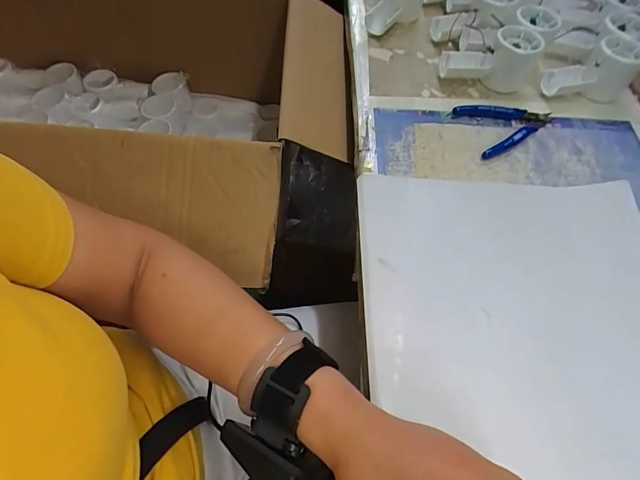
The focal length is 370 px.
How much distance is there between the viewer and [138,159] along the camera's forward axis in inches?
14.75

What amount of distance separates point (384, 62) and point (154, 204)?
35.0cm

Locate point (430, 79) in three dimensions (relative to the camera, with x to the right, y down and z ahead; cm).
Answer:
(14.3, -20.9, 48.1)

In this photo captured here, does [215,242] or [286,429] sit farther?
[215,242]

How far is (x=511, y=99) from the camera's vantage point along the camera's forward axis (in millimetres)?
475

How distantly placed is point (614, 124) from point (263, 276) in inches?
18.61

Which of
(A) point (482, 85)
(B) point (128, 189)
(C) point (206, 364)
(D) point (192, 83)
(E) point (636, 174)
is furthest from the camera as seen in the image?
(D) point (192, 83)

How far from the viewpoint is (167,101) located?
63.7cm

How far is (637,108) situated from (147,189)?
0.613 m

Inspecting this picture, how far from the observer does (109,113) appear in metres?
0.626

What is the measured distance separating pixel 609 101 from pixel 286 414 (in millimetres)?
554

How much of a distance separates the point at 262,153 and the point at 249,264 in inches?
4.68

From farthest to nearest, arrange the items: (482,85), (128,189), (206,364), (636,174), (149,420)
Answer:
(482,85)
(636,174)
(128,189)
(149,420)
(206,364)

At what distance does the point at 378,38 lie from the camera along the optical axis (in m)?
0.527

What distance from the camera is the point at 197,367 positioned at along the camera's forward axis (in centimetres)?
29.1

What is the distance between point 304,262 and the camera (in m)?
0.831

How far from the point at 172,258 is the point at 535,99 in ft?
1.561

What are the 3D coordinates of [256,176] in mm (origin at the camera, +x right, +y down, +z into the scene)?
(-68, -68, 396)

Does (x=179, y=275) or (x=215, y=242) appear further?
(x=215, y=242)

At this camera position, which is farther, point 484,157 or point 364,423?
point 484,157

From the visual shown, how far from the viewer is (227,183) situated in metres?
0.392

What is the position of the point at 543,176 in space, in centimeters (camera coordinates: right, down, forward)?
(25.1, -7.1, 41.6)

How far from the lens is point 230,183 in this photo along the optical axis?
39.3cm
